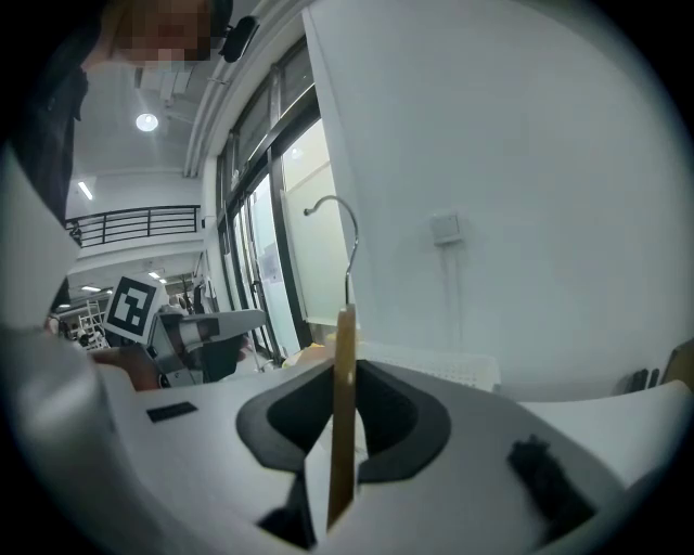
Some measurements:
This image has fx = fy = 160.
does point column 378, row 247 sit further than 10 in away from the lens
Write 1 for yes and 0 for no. 1
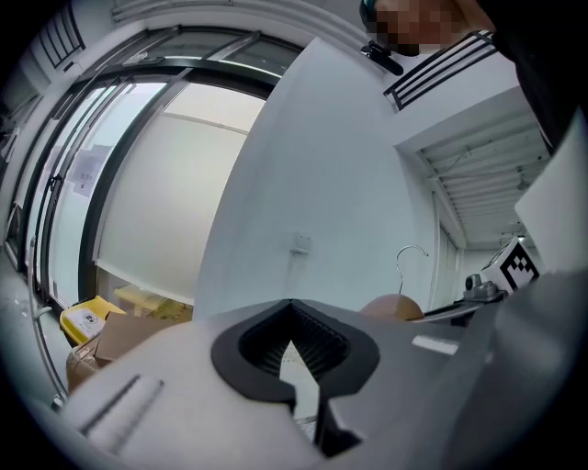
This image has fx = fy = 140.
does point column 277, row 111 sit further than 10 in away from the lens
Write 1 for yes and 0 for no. 1
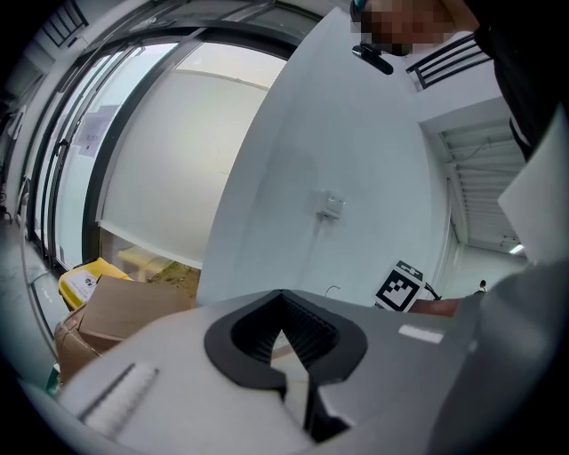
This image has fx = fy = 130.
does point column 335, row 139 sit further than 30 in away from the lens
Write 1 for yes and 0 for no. 0
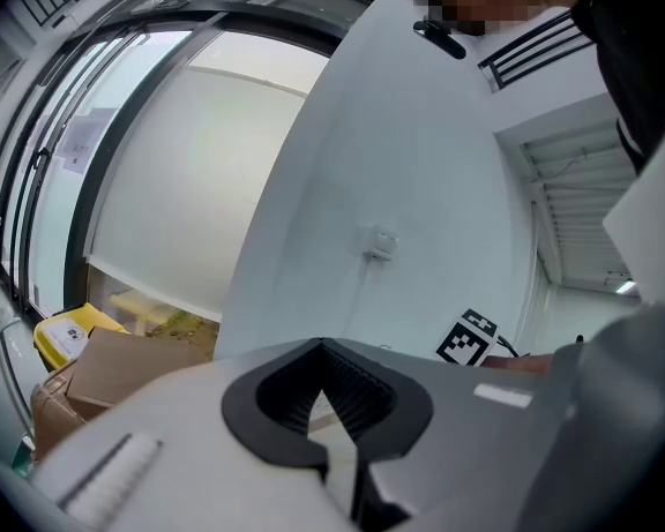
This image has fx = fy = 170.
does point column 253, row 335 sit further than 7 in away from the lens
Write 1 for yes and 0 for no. 1
